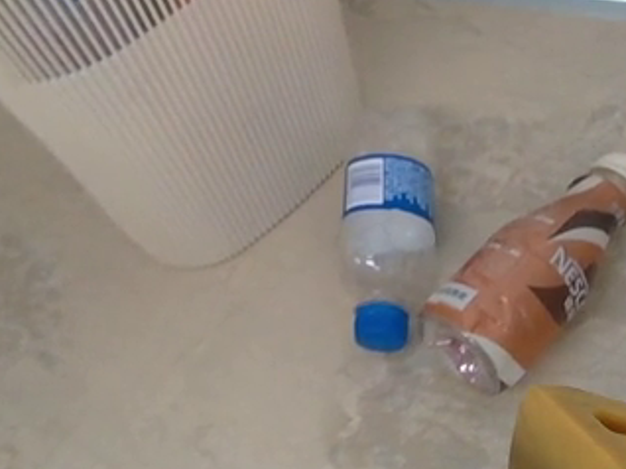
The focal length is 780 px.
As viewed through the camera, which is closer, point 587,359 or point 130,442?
point 587,359

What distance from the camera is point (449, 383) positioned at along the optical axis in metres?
0.448

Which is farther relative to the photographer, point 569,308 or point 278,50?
point 278,50

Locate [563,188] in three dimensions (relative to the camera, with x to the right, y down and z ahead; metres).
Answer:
(0.157, -0.030, 0.502)

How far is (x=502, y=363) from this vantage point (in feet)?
1.319

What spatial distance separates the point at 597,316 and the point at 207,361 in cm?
23.1

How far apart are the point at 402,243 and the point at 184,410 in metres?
0.167

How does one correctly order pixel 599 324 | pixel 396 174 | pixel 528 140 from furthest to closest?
1. pixel 528 140
2. pixel 396 174
3. pixel 599 324

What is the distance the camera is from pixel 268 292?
51.7cm

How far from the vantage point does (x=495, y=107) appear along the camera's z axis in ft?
1.826

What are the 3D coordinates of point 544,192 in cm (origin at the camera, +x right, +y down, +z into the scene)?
(14.5, -2.8, 50.5)

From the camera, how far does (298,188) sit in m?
0.536

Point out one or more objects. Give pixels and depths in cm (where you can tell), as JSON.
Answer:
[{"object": "clear blue-capped bottle", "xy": [388, 237]}, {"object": "brown-labelled bottle", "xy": [532, 276], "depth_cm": 41.1}]

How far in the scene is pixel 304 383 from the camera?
1.548 feet

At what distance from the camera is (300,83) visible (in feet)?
1.591

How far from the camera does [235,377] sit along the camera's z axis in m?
0.487

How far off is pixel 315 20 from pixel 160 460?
28.1cm

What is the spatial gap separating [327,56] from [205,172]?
114 millimetres
